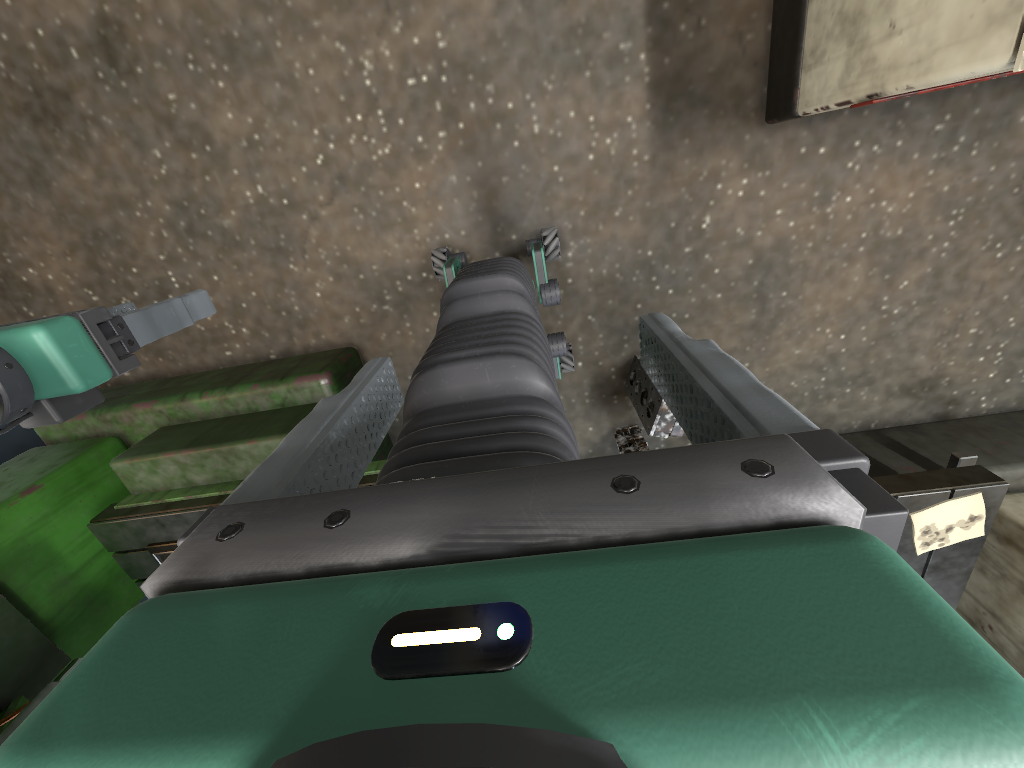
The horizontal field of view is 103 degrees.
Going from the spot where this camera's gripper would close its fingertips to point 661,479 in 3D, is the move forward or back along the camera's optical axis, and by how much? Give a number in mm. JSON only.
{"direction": "back", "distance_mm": 119}

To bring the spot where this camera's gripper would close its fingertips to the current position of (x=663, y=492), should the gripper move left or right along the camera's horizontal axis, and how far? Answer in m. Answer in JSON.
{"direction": "right", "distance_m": 0.022}

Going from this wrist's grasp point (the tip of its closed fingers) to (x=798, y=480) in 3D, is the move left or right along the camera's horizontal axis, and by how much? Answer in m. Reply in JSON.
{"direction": "right", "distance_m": 0.041}

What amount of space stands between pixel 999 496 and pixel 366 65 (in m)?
2.42

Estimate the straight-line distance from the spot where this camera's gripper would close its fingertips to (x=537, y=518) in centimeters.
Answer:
12.5

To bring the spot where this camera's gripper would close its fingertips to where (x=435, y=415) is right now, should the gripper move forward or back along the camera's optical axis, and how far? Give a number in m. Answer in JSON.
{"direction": "forward", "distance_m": 0.527}

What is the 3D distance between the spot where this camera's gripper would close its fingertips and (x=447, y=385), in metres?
0.56

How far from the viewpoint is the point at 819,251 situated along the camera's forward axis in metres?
1.55

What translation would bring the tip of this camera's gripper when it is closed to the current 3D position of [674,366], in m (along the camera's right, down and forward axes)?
(0.051, 0.005, -0.053)

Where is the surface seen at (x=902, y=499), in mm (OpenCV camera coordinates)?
(1218, 360, 1278)

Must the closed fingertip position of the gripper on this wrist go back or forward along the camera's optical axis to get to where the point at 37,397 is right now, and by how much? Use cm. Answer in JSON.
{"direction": "forward", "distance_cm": 8.2}

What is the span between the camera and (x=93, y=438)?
5.265ft

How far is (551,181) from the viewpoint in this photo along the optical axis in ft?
4.82

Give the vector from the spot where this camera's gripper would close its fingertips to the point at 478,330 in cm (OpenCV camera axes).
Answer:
(-7.2, -10.2, 67.4)

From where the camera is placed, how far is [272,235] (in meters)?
1.58

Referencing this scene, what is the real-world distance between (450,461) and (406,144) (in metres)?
1.31

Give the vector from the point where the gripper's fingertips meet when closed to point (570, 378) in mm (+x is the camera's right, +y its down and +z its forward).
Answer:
(257, -14, 1624)

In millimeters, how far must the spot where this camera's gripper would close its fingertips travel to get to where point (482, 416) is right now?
514

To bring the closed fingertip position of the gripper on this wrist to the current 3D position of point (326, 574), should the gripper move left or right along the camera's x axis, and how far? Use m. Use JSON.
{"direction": "left", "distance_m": 0.030}

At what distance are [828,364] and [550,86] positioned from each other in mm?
1568
